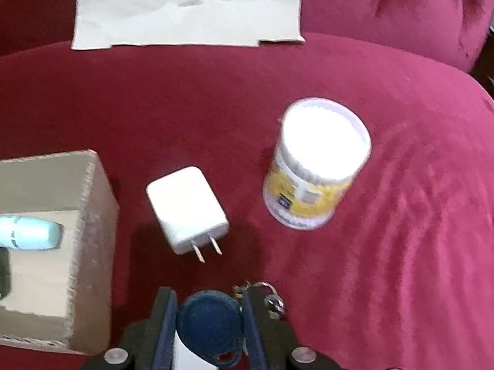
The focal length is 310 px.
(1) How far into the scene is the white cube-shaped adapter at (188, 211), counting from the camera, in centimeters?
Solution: 20.8 cm
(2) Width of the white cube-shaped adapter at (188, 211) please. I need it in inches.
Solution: 1.6 in
